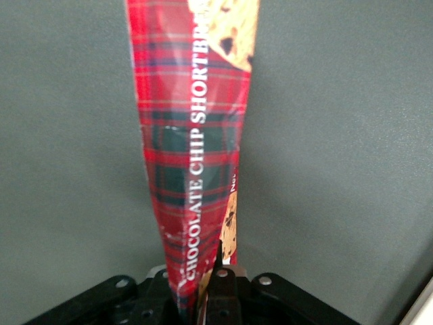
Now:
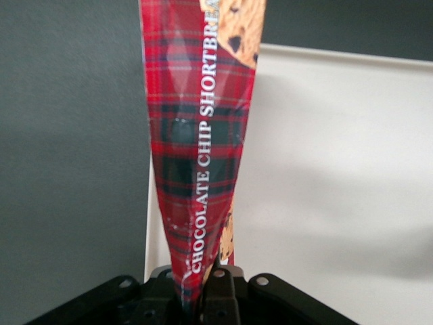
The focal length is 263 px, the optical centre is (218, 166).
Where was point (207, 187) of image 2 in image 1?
moved
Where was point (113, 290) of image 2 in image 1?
on the gripper
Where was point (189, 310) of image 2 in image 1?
on the gripper
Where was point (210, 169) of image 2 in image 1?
moved
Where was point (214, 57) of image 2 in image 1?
moved
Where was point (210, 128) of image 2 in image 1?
moved
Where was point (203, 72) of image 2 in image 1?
moved
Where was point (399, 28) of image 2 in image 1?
out of view
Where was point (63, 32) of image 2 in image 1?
out of view
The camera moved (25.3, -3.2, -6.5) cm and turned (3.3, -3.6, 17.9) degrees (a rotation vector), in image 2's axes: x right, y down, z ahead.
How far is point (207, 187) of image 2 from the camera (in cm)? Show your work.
In image 1: it moved, so can't triangulate
Estimated depth ≈ 7.7 cm
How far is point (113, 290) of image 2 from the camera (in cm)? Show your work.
In image 1: it moves with the camera, so can't triangulate
Estimated depth ≈ 10.4 cm
